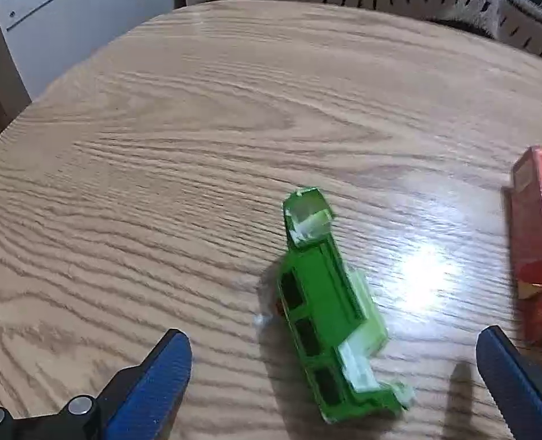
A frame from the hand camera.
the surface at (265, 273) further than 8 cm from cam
Yes
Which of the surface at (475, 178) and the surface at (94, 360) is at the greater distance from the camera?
The surface at (475, 178)
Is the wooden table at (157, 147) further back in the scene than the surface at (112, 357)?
Yes
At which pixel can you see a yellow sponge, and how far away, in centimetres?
Not in this picture
